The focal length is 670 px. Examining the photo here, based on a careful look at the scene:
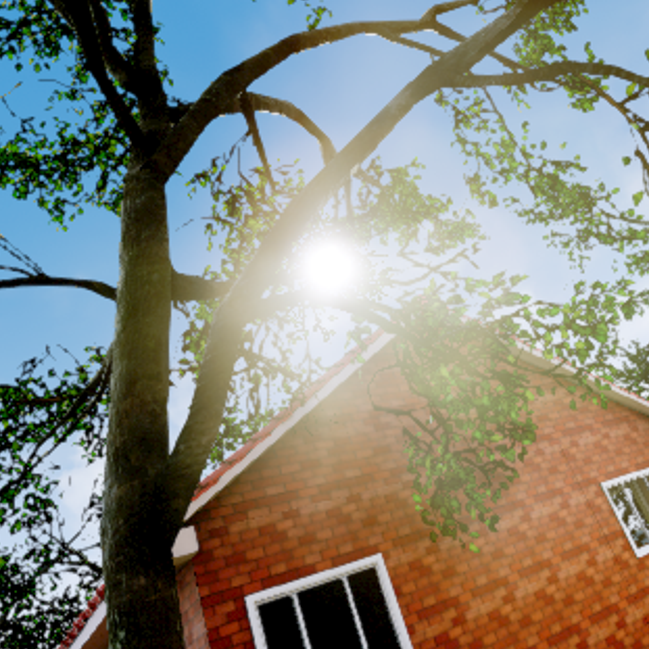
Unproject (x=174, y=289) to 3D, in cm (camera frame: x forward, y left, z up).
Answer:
(722, 148, 40)

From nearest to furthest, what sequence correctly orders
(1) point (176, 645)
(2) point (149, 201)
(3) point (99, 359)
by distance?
1. (1) point (176, 645)
2. (2) point (149, 201)
3. (3) point (99, 359)

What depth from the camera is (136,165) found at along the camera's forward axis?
789 centimetres

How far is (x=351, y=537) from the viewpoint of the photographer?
9.69 meters

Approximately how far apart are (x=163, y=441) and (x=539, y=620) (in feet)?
22.4

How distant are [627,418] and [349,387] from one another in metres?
6.56

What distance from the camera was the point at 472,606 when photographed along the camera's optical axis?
982 centimetres

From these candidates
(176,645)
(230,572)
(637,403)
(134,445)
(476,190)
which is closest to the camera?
(176,645)

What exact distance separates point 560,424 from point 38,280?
919 centimetres

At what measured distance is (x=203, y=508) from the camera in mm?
9133

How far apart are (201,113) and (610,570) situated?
384 inches

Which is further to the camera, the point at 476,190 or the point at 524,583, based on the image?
the point at 476,190

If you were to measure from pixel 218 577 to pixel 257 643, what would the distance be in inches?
35.5

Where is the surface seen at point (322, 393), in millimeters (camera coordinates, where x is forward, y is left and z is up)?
(10450, -38, -1010)

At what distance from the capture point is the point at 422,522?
33.6 ft

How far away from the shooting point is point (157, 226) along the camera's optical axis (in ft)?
24.0

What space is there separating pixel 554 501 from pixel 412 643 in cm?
381

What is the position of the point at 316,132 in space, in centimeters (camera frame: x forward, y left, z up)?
(1394, 12, 406)

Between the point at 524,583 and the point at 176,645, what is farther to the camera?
the point at 524,583

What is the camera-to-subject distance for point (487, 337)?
8.85 metres

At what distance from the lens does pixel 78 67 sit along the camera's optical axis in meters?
13.1

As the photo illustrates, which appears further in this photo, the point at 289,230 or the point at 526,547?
the point at 526,547

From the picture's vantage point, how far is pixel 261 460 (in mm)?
9804
